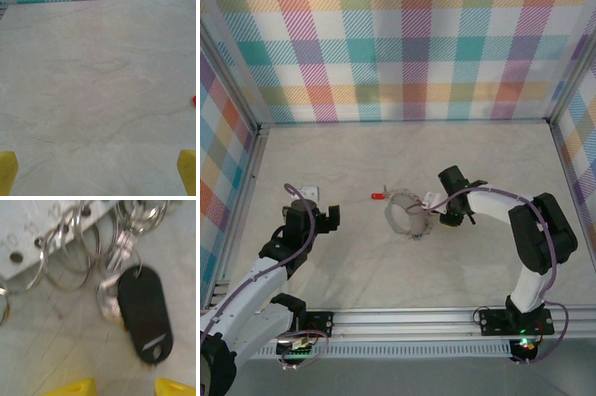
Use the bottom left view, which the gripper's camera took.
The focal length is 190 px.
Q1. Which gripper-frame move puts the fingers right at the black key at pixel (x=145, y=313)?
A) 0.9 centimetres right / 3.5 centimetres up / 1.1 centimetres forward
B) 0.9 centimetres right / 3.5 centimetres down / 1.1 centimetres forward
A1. A) 0.9 centimetres right / 3.5 centimetres up / 1.1 centimetres forward

